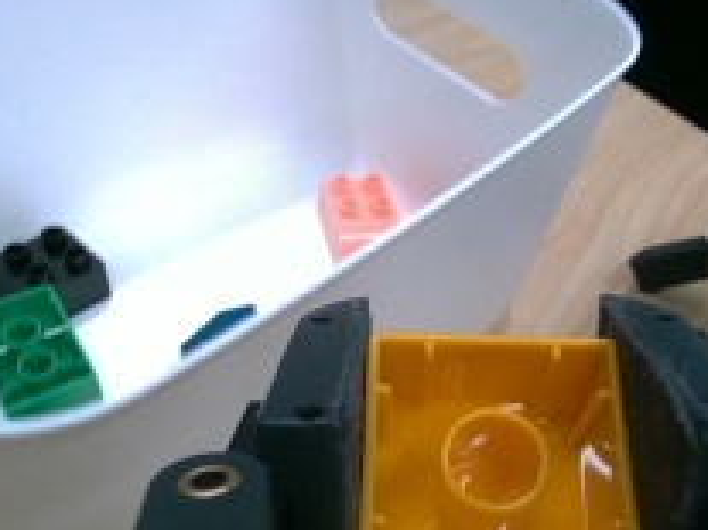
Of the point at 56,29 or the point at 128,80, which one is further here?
the point at 128,80

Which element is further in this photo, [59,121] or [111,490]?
[59,121]

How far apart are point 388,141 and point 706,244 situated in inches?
6.55

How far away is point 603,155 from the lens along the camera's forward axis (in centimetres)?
46.2

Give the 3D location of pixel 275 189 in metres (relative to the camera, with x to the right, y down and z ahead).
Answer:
(-0.039, -0.037, 0.383)

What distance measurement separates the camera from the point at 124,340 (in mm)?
311

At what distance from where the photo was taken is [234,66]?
35.9cm

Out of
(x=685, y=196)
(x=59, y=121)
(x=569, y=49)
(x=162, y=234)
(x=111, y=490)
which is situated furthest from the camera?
(x=685, y=196)

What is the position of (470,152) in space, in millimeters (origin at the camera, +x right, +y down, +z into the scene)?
(54, -51, 342)

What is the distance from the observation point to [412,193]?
38.1 cm

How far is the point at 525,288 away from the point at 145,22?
211 millimetres

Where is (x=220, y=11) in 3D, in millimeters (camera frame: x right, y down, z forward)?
(-57, -110, 339)

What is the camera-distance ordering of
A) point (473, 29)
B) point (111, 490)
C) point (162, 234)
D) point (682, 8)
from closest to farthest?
point (111, 490) < point (162, 234) < point (473, 29) < point (682, 8)

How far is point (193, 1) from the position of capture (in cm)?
32.6

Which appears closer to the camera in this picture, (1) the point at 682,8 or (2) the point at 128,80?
(2) the point at 128,80

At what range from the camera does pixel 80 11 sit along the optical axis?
29.2cm

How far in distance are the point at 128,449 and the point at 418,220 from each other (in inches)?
3.14

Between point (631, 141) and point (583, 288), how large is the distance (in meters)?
0.150

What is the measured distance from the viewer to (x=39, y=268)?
0.988ft

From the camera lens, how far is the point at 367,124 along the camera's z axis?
38.2 cm

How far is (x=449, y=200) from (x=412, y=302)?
0.044 meters

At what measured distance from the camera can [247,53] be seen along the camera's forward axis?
0.360m

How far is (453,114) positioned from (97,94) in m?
0.151
